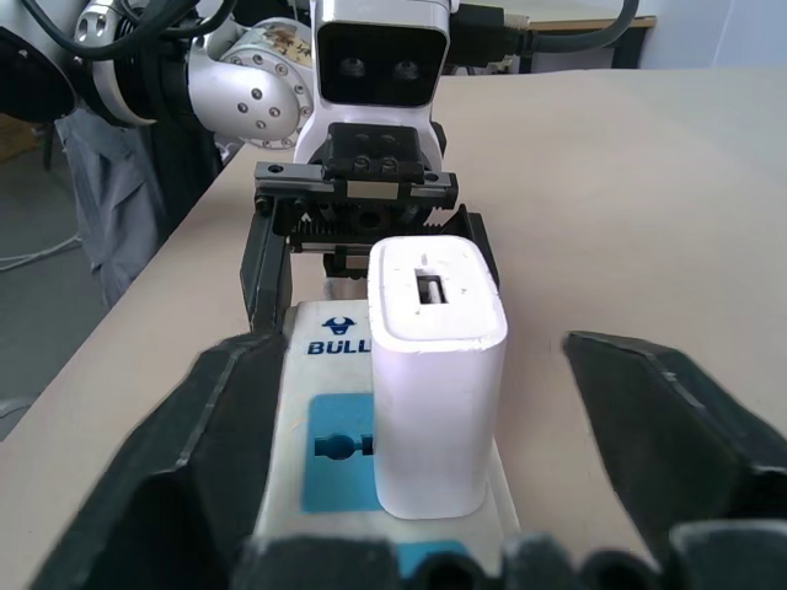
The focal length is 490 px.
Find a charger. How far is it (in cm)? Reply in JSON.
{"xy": [435, 369], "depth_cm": 9.0}
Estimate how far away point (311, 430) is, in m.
0.124
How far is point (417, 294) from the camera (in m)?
0.098
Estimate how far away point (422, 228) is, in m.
0.193
